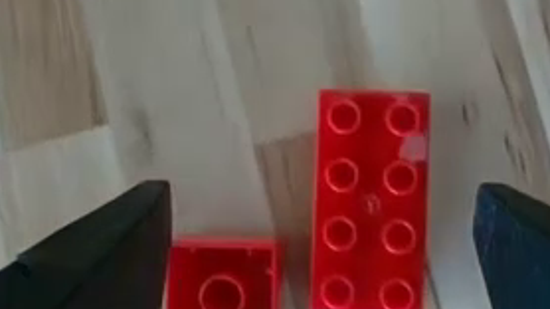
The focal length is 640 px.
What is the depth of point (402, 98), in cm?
17.7
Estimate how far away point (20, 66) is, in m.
0.212
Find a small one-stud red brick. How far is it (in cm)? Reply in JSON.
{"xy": [224, 300], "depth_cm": 18.1}
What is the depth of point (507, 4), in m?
0.196
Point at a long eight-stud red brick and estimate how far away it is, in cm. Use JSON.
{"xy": [370, 203], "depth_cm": 17.7}
